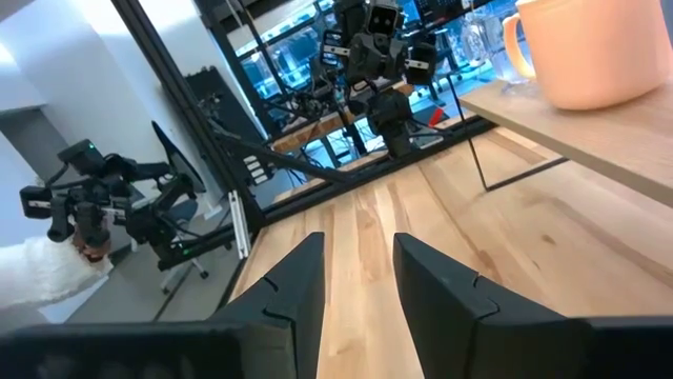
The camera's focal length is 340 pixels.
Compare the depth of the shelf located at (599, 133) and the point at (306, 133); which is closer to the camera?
shelf located at (599, 133)
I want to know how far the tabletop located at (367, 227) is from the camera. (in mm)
563
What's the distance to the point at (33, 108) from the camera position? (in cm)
326.5
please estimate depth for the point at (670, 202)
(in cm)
15.8
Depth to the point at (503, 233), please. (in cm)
40.6
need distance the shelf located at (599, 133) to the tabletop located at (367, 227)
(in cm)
37.6
